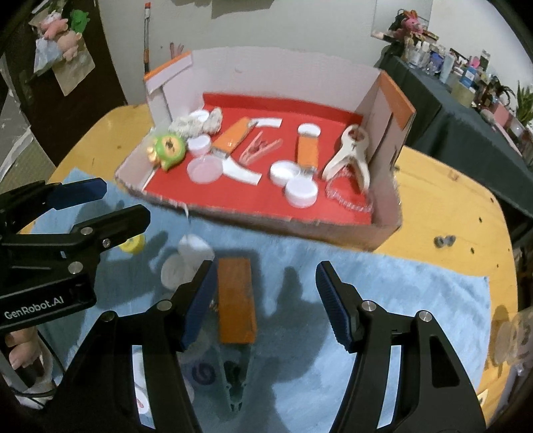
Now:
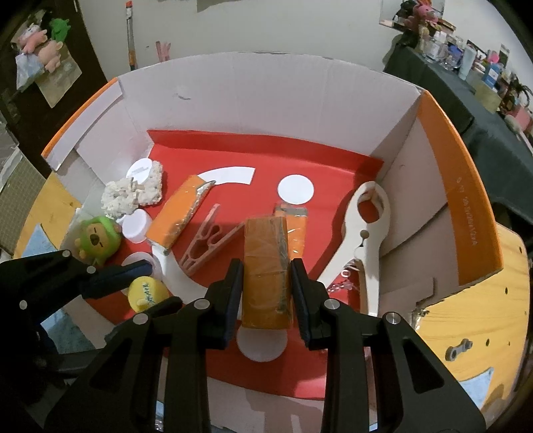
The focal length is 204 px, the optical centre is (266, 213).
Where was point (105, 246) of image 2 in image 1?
[176, 152]
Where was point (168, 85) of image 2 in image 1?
[232, 61]
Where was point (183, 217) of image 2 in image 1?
[239, 137]
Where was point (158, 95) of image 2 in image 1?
[223, 66]
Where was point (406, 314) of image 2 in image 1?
[385, 166]
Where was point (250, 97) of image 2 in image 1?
[283, 75]
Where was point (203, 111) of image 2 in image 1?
[251, 81]
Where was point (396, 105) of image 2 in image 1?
[367, 80]
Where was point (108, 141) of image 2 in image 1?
[177, 92]
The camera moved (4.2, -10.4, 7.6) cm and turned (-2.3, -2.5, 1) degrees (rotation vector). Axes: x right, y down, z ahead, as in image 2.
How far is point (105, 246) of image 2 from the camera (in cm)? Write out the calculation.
Same point in image 1: (176, 152)
Lens distortion: too large to triangulate
Depth ~ 13.2 cm
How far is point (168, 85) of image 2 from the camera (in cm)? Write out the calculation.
Same point in image 1: (232, 61)
Lens distortion: too large to triangulate
Depth ~ 13.1 cm
